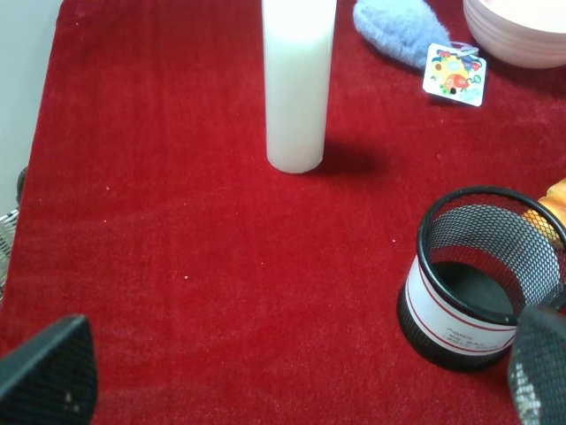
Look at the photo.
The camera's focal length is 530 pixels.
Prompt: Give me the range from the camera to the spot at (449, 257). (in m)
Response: About 0.393 m.

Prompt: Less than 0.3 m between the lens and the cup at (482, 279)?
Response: No.

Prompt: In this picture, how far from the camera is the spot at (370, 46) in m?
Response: About 0.543 m.

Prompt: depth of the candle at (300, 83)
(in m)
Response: About 0.372 m.

